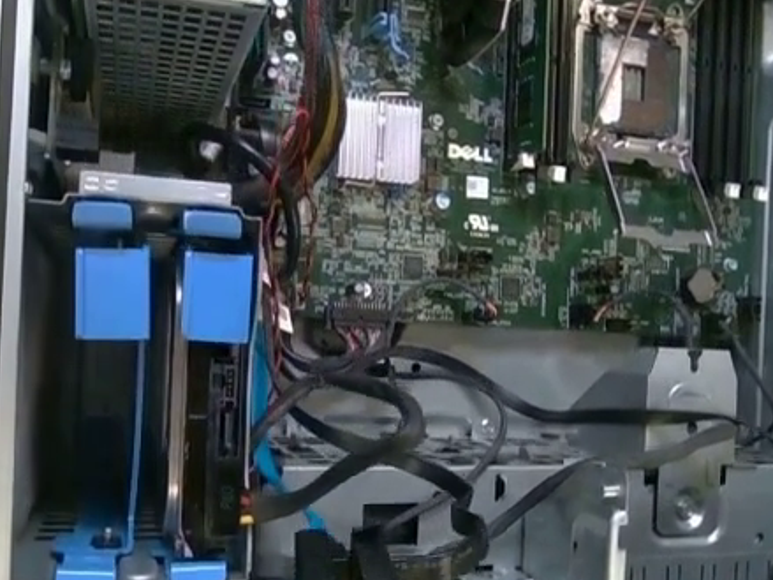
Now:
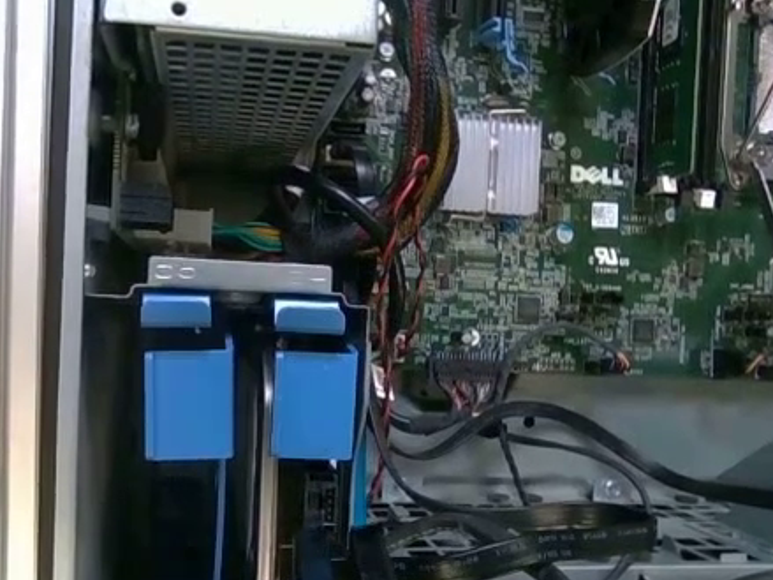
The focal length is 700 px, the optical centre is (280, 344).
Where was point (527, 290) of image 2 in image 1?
[412, 249]
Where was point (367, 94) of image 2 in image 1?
[271, 73]
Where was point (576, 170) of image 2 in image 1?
[453, 147]
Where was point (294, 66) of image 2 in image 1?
[202, 24]
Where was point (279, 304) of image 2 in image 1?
[187, 213]
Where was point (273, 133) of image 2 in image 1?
[187, 94]
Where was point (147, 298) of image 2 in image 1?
[77, 205]
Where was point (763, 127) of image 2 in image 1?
[605, 118]
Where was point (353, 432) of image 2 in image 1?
[249, 322]
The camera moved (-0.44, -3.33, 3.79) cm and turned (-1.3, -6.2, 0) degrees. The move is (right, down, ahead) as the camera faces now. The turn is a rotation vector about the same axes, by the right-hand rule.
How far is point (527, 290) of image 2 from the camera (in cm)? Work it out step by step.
In image 1: (412, 249)
Lens distortion: small
With the camera's turn undone = (412, 249) rotated by (1.3, 6.2, 0) degrees = (493, 230)
Shift in y = 230 − 290 = -60 px
Pixels from centre = 230 − 344 = -114 px
Depth = (focal length × move down − pixels from centre × move ahead) ÷ shift = (700 × (-3.33) − (-114) × 3.79) ÷ (-60) = (-2331 − (-432.06)) ÷ (-60) = -1898.94 ÷ (-60) = 31.6 cm
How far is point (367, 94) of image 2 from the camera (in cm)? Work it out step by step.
In image 1: (271, 73)
Lens distortion: small
With the camera's turn undone = (271, 73) rotated by (1.3, 6.2, 0) degrees = (347, 53)
Shift in y = 53 − 94 = -41 px
Pixels from centre = 53 − 344 = -291 px
Depth = (focal length × move down − pixels from centre × move ahead) ÷ shift = (700 × (-3.33) − (-291) × 3.79) ÷ (-41) = (-2331 − (-1102.89)) ÷ (-41) = -1228.11 ÷ (-41) = 30.0 cm
